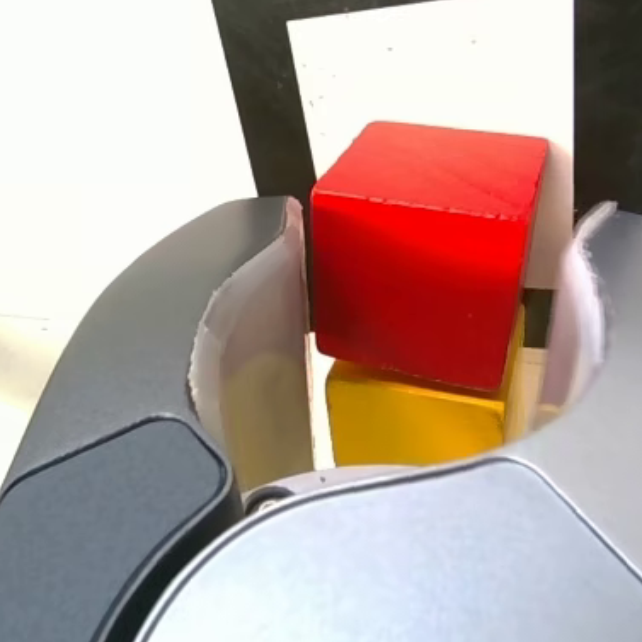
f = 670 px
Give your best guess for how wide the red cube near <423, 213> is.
About 3.9 cm.

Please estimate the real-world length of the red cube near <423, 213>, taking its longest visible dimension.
About 5.4 cm.

